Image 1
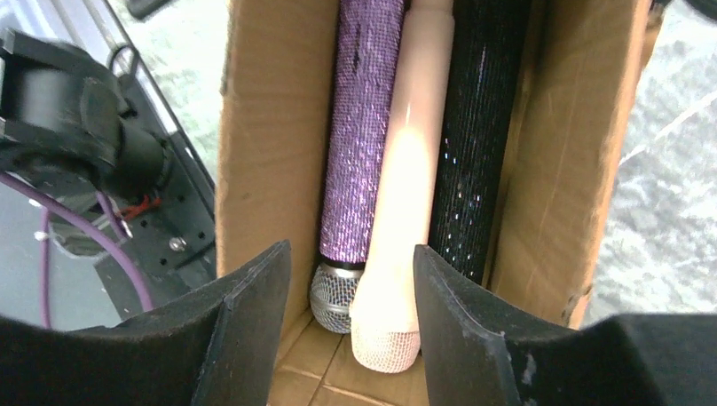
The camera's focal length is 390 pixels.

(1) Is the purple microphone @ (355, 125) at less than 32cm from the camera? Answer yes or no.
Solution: Yes.
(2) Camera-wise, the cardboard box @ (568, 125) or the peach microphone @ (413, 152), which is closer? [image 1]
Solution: cardboard box
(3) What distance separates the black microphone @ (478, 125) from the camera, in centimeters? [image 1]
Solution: 21.9
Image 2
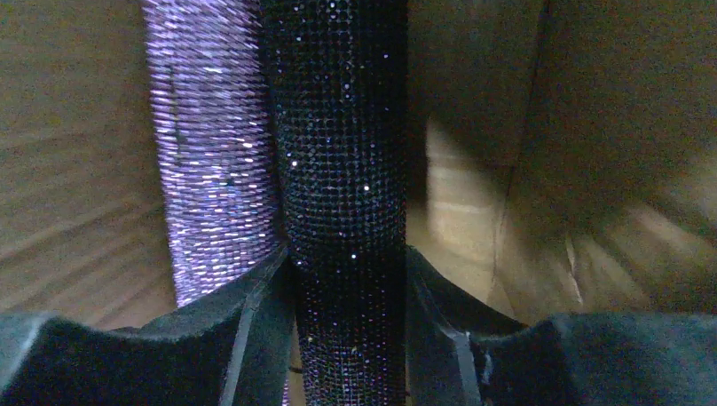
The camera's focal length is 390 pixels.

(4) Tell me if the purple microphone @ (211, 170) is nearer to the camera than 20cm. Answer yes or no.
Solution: Yes.
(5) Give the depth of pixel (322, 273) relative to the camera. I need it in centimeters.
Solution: 11.7
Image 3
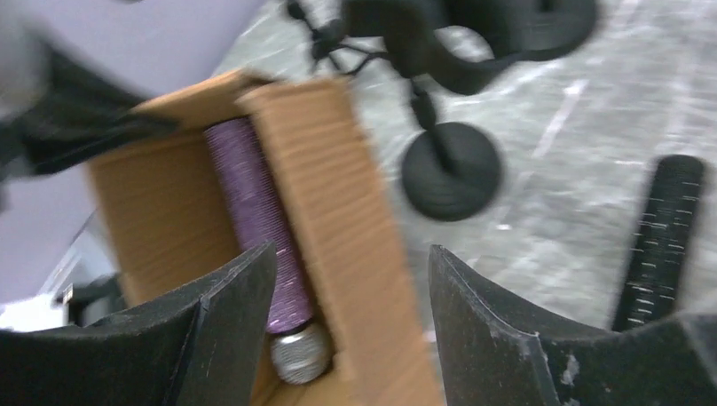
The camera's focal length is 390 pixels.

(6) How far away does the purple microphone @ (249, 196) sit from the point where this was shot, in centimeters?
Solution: 31.3
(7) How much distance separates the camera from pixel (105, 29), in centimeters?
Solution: 51.5
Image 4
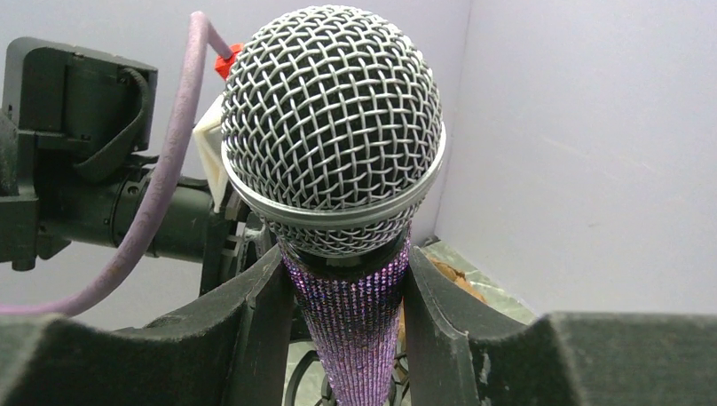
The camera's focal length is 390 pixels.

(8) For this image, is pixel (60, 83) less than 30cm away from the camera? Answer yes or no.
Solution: Yes.
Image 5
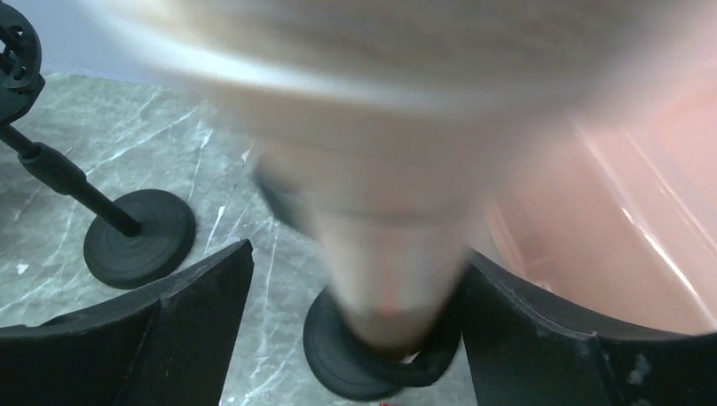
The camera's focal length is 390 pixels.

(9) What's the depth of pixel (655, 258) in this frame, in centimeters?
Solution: 16.3
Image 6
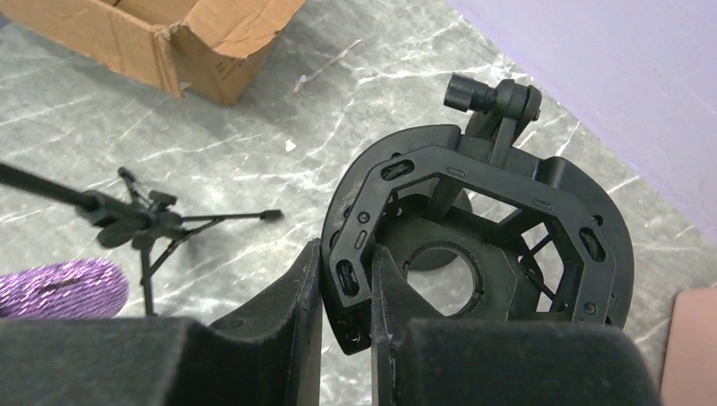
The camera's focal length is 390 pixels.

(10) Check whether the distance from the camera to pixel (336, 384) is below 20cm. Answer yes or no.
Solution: No.
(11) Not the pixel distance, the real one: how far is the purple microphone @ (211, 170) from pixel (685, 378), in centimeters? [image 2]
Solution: 13.2
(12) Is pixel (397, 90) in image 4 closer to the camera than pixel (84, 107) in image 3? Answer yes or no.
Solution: Yes.
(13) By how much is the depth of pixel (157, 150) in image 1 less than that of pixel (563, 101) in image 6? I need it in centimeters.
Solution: 11.6
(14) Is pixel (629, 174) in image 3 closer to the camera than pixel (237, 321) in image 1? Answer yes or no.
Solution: No.
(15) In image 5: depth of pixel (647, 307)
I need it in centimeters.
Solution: 17.0
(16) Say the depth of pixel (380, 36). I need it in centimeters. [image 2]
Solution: 10.3
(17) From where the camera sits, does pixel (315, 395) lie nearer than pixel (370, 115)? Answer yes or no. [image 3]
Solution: Yes.
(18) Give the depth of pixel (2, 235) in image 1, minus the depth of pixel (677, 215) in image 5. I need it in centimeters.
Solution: 19.6
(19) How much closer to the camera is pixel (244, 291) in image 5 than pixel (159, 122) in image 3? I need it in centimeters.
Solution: 8.1
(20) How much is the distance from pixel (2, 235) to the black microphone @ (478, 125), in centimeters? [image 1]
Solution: 43.6
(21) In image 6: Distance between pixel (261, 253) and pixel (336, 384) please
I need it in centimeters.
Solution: 15.0
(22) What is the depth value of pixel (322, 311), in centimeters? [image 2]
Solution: 12.0
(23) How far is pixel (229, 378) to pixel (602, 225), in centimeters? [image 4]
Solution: 62.5
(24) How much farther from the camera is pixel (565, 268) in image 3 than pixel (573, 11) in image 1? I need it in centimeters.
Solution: 16.8
